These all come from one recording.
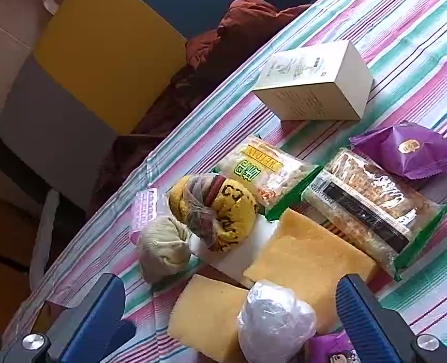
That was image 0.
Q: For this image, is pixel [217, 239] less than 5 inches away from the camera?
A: no
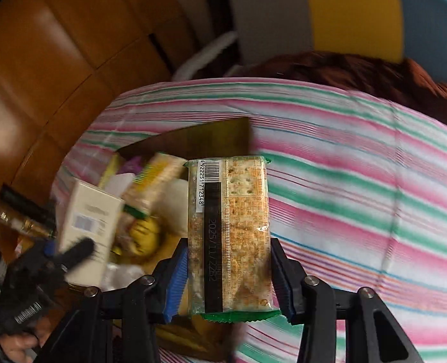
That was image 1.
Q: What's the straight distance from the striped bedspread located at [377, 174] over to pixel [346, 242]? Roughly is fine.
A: That's roughly 4 inches.
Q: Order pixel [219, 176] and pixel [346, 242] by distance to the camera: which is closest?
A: Pixel [219, 176], I think.
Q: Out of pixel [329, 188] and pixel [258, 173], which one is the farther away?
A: Pixel [329, 188] is farther.
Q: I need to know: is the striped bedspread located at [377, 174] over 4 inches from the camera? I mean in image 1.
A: yes
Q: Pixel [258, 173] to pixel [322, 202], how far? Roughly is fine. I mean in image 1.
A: The distance is about 5 inches.
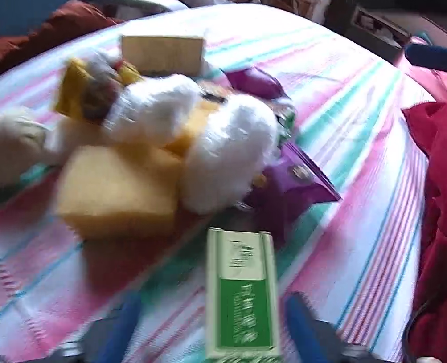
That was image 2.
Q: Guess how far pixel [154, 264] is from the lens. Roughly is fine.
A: Roughly 6 inches.
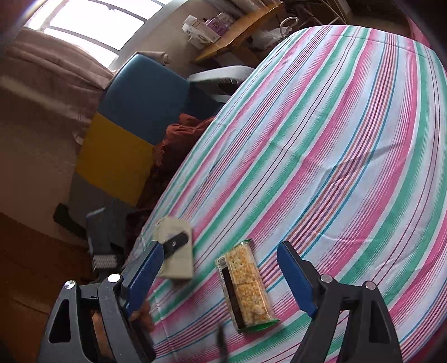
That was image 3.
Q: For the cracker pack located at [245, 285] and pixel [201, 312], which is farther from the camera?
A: Pixel [201, 312] is deeper.
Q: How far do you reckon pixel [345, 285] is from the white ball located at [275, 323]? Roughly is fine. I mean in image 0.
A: About 2 inches.
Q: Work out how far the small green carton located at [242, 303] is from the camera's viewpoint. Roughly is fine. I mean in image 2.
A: It's 4 inches away.
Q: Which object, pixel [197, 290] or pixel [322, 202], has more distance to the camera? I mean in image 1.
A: Looks like pixel [322, 202].
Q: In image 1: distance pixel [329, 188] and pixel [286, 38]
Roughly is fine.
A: ~31 inches
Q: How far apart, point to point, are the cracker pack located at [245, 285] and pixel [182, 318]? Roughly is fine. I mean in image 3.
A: Somewhere around 6 inches.
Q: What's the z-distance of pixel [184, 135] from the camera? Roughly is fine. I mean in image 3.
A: It's 16 inches away.
